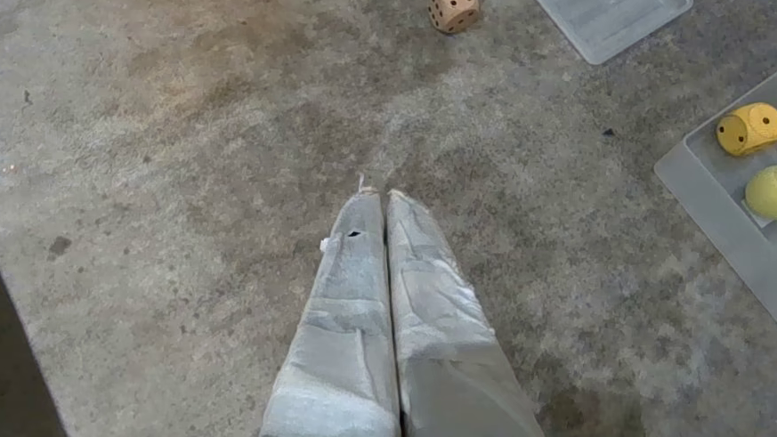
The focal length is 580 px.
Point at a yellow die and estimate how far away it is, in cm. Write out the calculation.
Position in the image: (751, 126)
Opposite edges: (741, 106), (758, 149)
Apparent size = √((758 − 741)² + (149 − 106)²) = 46 px
Physical size ≈ 5.6 cm
Depth = focal length × physical size ÷ apparent size = 580 × 5.6 ÷ 46 = 70.6 cm
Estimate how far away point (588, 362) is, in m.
0.664
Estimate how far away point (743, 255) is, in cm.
68.5
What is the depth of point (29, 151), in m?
0.678
